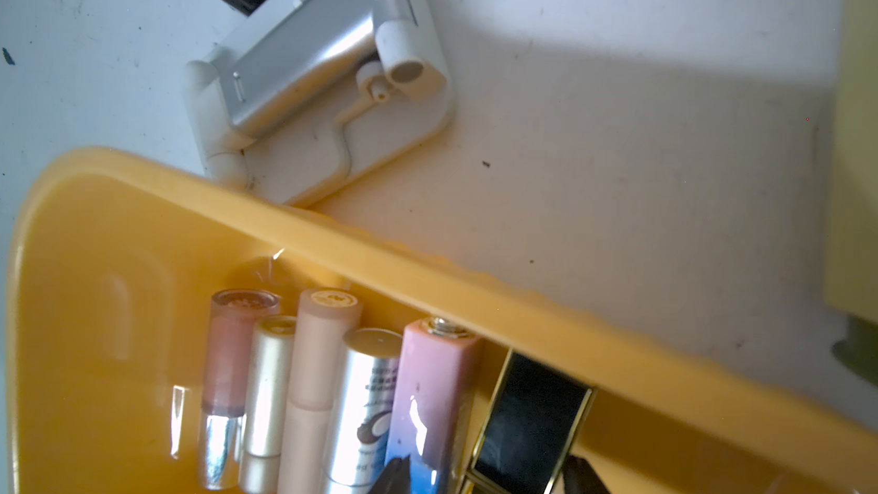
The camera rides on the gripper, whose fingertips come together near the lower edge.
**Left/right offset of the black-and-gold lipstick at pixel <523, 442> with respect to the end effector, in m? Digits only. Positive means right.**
0.01

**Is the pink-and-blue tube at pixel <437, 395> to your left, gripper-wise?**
yes

